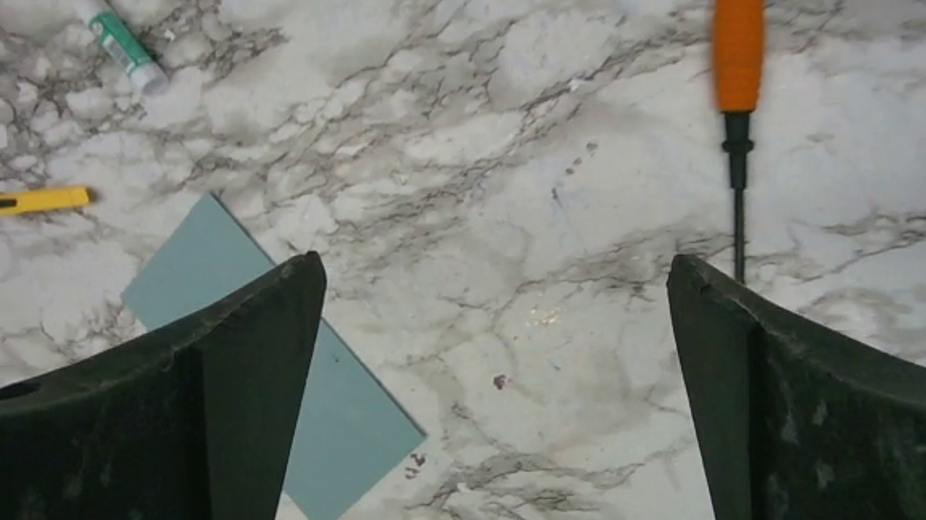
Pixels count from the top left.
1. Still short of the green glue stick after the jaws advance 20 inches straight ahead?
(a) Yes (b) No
b
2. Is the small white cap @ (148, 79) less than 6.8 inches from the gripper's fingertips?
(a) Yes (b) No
b
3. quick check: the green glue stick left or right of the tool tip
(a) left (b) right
a
